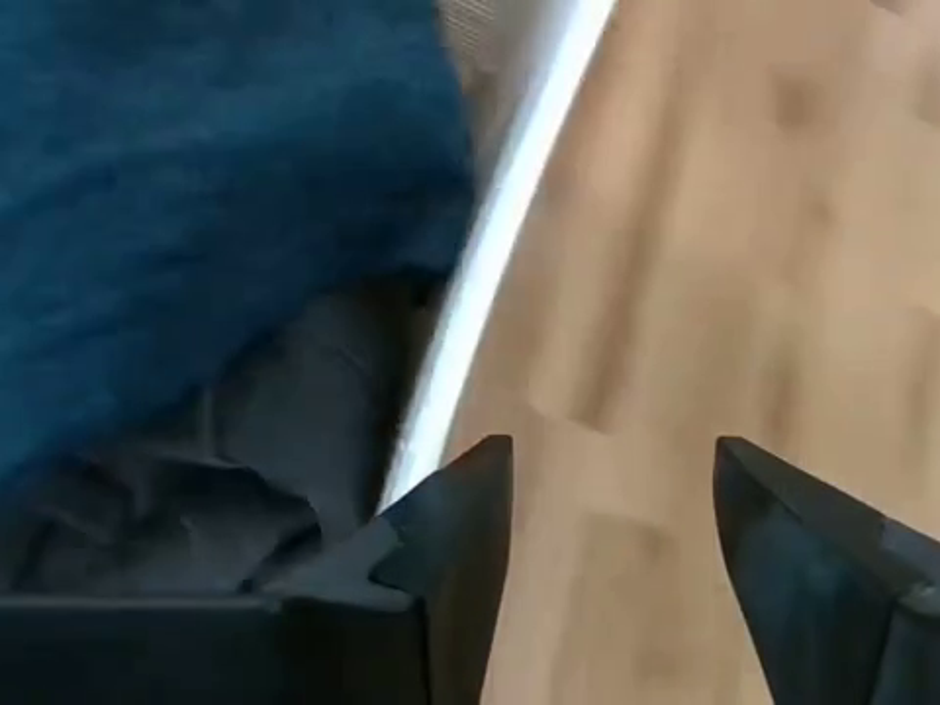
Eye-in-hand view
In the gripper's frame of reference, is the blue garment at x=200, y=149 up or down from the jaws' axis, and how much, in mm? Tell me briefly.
Move the gripper 48 mm up.
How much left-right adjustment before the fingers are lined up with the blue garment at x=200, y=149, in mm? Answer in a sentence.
The side-to-side move that centers the gripper on the blue garment at x=200, y=149 is 148 mm to the left.
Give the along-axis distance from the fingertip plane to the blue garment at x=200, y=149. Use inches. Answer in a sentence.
The blue garment at x=200, y=149 lies ahead of the gripper tips, along the gripper axis, by 6.1 in.
